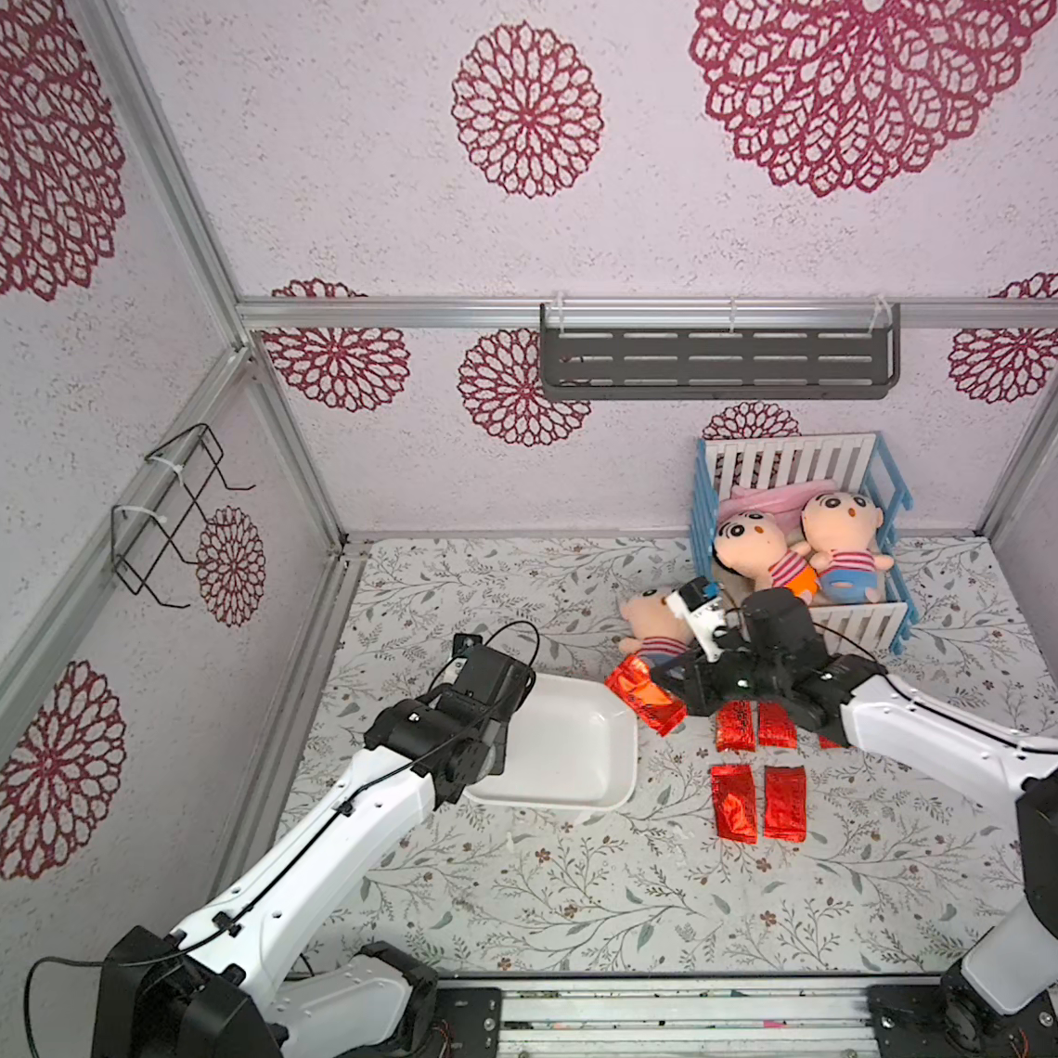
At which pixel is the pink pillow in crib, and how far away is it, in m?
(783, 502), 1.136 m
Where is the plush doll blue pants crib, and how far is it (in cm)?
(845, 525), 102.7 cm
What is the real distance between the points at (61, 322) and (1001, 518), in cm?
134.8
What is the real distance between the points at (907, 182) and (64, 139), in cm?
91.5
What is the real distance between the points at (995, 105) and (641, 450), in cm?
62.3
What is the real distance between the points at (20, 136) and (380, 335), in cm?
41.5
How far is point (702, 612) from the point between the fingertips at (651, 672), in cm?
12.0
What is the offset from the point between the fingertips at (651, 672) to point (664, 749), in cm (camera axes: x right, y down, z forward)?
2.1, 12.2, 12.5
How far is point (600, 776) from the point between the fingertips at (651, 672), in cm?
18.8
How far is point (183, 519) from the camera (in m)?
0.809
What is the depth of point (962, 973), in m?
0.657
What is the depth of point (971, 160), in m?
0.831
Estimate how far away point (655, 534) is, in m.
1.253
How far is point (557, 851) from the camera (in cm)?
88.5
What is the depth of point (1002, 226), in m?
0.887
